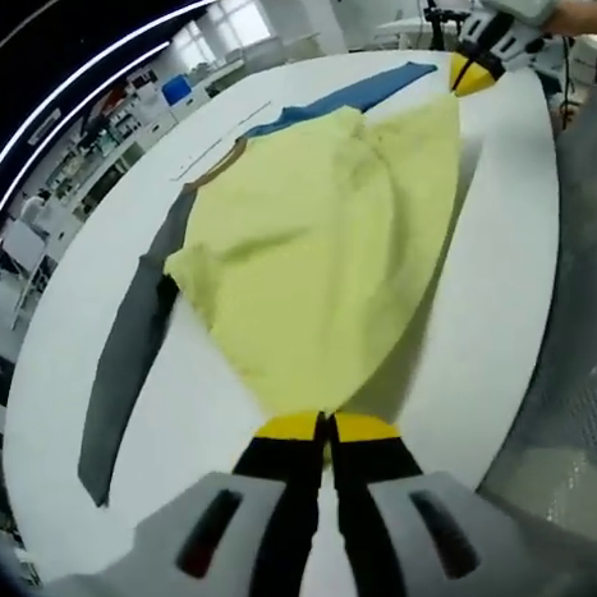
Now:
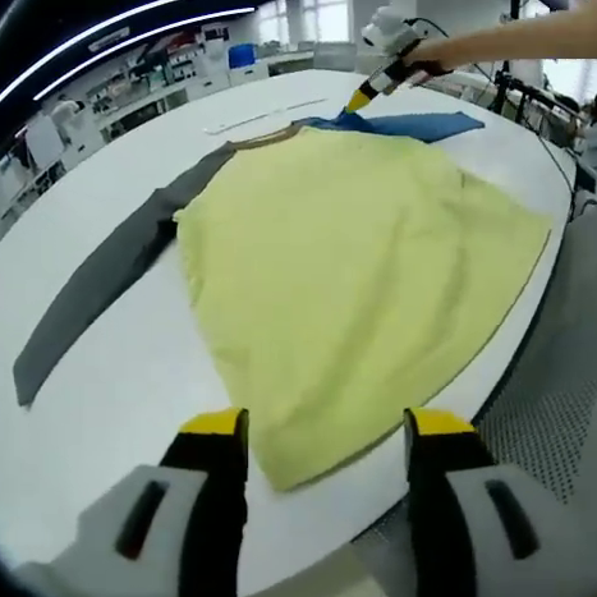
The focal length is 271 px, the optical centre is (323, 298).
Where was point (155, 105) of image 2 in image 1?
[114, 168]
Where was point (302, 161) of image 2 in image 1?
[271, 172]
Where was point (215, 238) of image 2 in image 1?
[217, 281]
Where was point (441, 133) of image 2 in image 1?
[395, 91]
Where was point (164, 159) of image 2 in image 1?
[141, 219]
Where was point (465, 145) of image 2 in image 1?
[422, 93]
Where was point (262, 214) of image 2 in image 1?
[252, 240]
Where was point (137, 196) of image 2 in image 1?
[130, 265]
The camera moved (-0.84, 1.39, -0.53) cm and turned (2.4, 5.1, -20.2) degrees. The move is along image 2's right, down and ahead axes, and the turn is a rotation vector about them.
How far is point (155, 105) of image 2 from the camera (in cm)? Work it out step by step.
In image 1: (114, 168)
Lens distortion: too large to triangulate
Depth ≈ 205.2 cm
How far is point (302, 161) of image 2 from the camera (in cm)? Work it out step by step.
In image 1: (271, 172)
Lens distortion: too large to triangulate
Depth ≈ 31.1 cm
